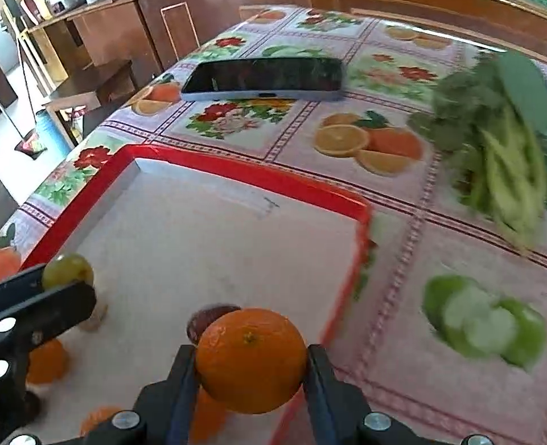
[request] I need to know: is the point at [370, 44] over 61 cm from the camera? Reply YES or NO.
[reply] NO
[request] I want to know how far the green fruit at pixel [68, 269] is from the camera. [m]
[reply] about 0.136 m
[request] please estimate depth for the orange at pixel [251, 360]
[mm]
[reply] about 96 mm
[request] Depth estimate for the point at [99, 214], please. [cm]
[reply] about 25.3 cm
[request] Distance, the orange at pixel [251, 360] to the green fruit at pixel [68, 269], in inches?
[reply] about 3.8 in
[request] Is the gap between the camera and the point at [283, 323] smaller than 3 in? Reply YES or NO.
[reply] NO
